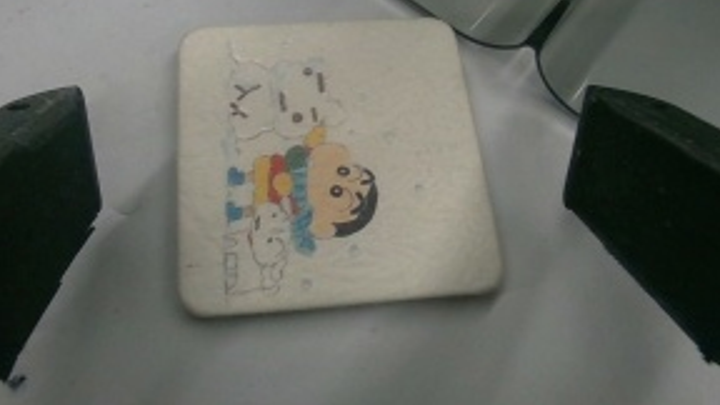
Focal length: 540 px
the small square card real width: 5.9 cm
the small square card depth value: 10.1 cm
